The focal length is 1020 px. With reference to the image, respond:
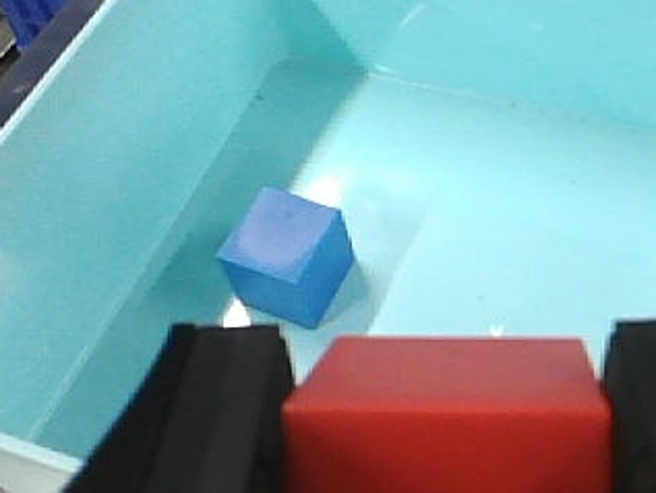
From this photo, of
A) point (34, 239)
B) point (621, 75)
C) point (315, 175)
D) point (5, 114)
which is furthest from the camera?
point (5, 114)

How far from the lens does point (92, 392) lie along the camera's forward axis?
0.39 meters

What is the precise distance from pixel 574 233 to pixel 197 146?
0.16 meters

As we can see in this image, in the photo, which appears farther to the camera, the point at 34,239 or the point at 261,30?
the point at 261,30

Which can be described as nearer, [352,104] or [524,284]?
[524,284]

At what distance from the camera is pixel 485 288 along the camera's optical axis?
388 mm

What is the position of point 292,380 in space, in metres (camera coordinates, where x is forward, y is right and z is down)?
(0.114, -0.004, 0.014)

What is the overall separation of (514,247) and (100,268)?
15.5 centimetres

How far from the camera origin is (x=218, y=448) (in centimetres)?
9.3

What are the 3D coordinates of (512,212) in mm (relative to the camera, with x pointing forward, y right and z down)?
(405, 73, -13)

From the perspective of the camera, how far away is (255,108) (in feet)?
1.50

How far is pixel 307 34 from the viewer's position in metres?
0.45

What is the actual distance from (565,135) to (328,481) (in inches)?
13.26

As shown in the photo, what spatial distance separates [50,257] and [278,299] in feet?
0.26

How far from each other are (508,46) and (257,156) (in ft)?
0.38

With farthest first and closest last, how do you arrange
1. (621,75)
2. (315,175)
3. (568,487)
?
(315,175), (621,75), (568,487)

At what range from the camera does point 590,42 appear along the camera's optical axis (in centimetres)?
38.4

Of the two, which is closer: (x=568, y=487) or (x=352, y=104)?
(x=568, y=487)

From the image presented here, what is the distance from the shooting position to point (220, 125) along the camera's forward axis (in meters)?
0.44

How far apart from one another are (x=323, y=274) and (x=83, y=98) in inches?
4.15

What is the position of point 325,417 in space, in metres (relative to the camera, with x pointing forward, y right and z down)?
(0.105, 0.000, 0.017)

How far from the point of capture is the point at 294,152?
17.35 inches

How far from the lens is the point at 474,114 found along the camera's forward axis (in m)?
0.44
